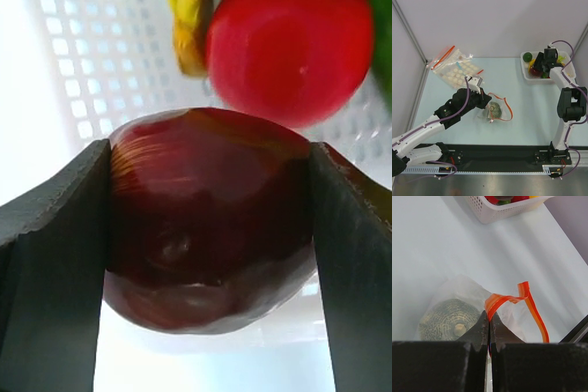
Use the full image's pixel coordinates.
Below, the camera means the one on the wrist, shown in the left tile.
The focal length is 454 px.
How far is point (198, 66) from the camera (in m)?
0.24
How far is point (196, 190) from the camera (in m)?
0.12
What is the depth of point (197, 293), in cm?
11.5
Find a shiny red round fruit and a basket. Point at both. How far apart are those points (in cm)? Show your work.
Shiny red round fruit: at (290, 39), depth ≈ 19.7 cm
Basket: at (86, 39), depth ≈ 24.5 cm
Offset across the image ≈ 10.3 cm
Depth offset = 24.5 - 19.7 = 4.8 cm
Straight-line distance = √(offset across the image² + depth offset²) = √(10.3² + 4.8²) = 11.4 cm
